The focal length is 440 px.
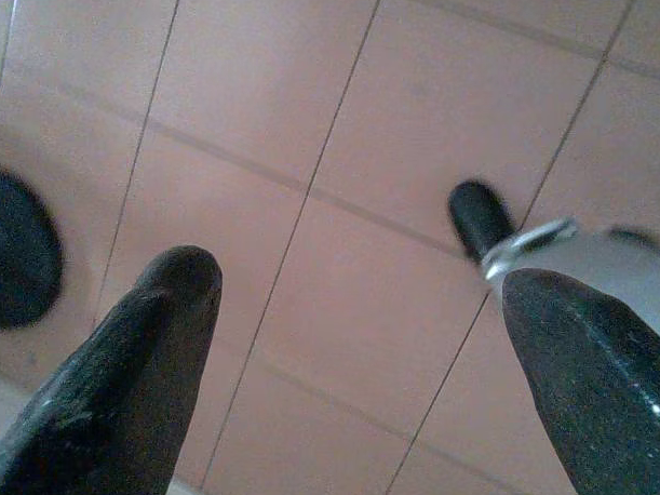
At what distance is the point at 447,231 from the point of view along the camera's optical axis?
642mm

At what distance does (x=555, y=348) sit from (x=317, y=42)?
0.649 metres

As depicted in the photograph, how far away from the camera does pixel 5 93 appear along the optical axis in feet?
2.698

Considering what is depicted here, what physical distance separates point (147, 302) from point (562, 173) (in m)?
0.625

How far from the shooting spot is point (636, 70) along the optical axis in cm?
53.9

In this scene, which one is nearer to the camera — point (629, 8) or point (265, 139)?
point (629, 8)

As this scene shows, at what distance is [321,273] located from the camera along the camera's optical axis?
70.8 centimetres

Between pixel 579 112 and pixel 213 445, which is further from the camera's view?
pixel 213 445

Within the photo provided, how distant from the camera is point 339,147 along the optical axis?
2.172ft

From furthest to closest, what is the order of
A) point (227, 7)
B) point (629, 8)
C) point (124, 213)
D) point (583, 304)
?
point (124, 213), point (227, 7), point (629, 8), point (583, 304)

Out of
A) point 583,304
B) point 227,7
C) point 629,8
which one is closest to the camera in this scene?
point 583,304

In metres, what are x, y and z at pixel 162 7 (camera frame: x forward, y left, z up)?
(0.697, 0.266, 0.381)

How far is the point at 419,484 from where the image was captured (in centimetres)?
73.5

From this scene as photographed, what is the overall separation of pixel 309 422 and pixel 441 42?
63.1 centimetres

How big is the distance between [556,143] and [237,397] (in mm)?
656

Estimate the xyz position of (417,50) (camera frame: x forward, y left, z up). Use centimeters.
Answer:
(60.5, -12.1, 27.3)

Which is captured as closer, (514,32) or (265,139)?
(514,32)

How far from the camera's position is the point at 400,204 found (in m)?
0.654

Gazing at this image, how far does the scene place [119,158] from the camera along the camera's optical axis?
2.541ft

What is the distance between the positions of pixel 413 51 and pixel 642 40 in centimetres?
28.0

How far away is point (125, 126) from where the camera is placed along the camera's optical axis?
757 mm

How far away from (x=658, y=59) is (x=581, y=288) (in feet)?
2.040

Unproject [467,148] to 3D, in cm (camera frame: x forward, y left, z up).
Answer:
(61.2, -19.3, 13.9)
